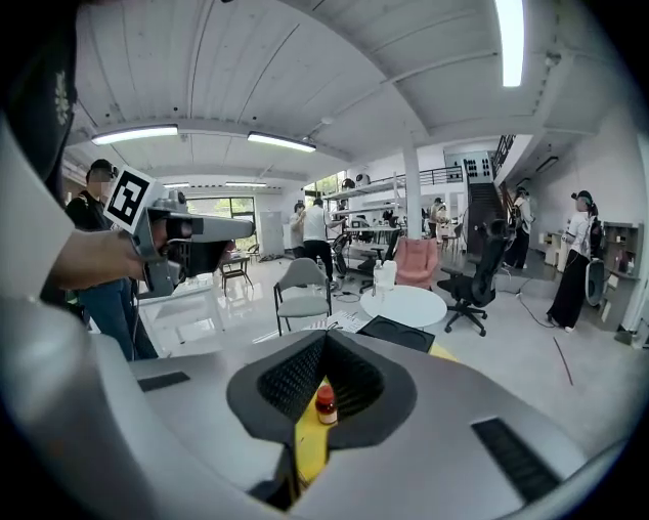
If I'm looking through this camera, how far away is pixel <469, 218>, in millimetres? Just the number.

3069

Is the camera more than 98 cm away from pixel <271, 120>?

yep

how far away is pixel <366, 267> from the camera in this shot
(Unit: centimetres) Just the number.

238

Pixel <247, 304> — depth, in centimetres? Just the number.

257

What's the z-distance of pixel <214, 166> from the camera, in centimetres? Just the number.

313

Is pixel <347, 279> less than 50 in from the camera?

nope

